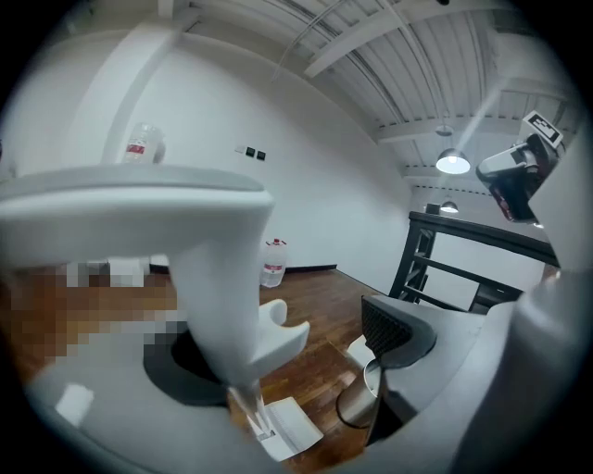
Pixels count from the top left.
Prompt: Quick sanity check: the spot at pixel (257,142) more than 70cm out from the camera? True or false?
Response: true

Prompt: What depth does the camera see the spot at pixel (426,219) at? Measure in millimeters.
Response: I'd say 573mm.

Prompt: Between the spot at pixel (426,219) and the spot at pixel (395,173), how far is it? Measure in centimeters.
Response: About 366cm apart.

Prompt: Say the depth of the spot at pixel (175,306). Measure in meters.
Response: Approximately 0.77m.

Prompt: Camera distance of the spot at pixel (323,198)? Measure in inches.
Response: Close to 79in.

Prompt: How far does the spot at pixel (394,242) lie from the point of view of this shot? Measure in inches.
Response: The depth is 162in.

